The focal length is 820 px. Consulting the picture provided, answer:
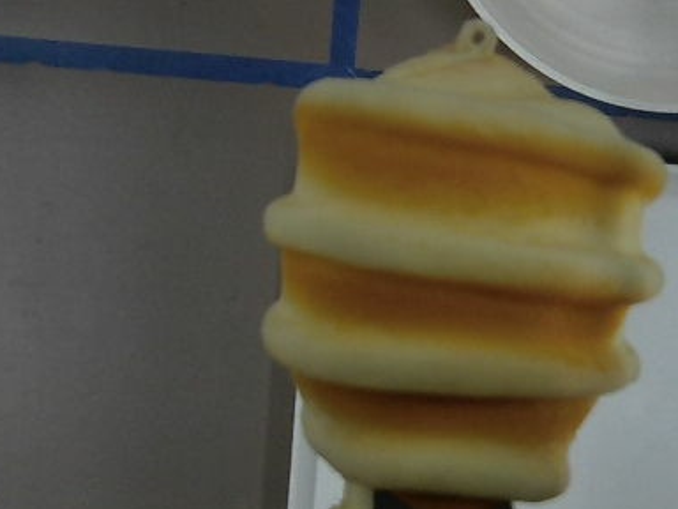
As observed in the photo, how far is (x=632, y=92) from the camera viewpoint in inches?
11.55

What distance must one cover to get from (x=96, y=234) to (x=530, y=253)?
0.827 feet

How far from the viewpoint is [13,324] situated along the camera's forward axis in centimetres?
34.1

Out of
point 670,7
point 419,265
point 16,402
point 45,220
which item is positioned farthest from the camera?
point 16,402

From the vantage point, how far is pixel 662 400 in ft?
1.16

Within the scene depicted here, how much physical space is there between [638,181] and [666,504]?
303 millimetres

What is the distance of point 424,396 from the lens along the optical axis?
0.12 meters

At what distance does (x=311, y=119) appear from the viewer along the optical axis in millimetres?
115

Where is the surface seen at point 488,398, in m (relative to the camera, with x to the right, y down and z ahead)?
(0.021, 0.020, 0.117)

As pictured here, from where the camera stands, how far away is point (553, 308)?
0.373 ft

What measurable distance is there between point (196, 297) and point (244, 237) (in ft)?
0.11

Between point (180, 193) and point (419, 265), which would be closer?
point (419, 265)

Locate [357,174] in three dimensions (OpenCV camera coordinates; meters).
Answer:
(0.003, -0.011, 0.113)

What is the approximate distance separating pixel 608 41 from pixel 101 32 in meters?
0.19

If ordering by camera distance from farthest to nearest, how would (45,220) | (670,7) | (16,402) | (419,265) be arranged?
(16,402)
(45,220)
(670,7)
(419,265)

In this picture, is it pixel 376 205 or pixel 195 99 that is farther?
pixel 195 99

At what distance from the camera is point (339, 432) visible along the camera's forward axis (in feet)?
0.39

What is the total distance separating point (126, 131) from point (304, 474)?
16.2cm

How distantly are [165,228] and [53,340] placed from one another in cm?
6.7

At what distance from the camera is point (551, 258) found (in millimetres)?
110

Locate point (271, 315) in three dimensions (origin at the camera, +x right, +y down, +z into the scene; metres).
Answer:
(-0.010, 0.009, 0.124)

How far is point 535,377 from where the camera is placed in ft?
0.37

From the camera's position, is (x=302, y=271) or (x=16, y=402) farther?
(x=16, y=402)
